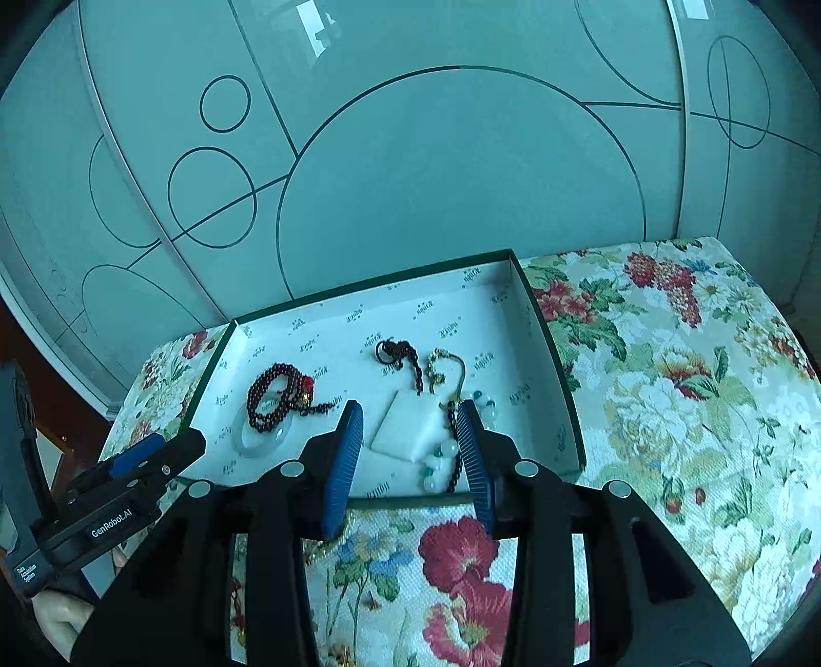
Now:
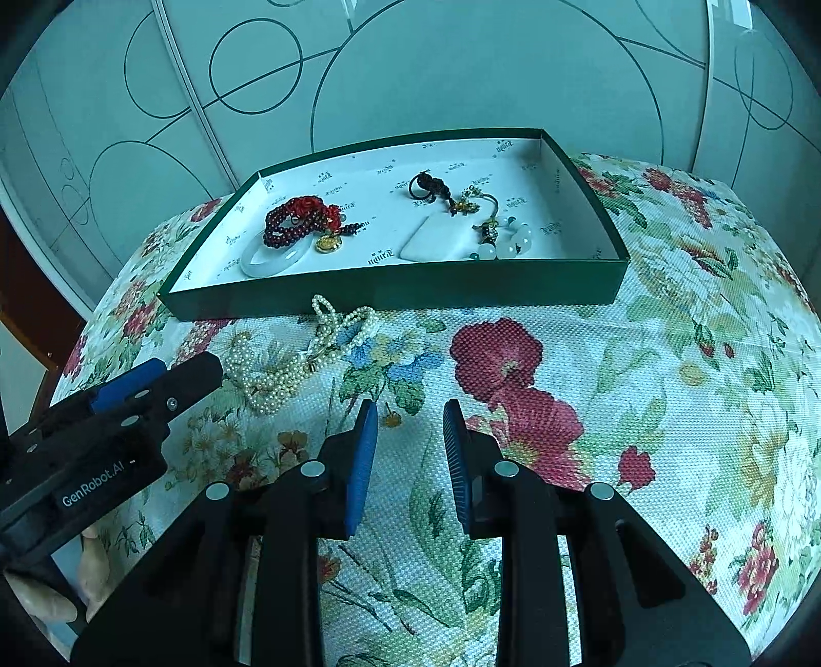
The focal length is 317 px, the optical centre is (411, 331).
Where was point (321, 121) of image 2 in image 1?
[287, 252]
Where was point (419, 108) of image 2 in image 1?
[381, 231]
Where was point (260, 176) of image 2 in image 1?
[238, 323]
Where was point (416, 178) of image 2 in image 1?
[381, 344]
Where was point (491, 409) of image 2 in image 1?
[452, 598]
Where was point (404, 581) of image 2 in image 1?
out of view
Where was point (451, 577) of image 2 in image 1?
out of view
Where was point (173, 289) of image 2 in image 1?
hidden
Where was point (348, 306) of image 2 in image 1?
hidden
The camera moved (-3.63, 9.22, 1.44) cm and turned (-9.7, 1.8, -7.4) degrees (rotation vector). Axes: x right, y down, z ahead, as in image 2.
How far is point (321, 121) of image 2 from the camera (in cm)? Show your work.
In image 1: (287, 252)
Lens distortion: too large to triangulate
Depth by eye ≈ 33.9 cm
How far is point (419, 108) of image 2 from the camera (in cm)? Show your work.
In image 1: (381, 231)
Lens distortion: too large to triangulate
Depth by eye ≈ 31.4 cm
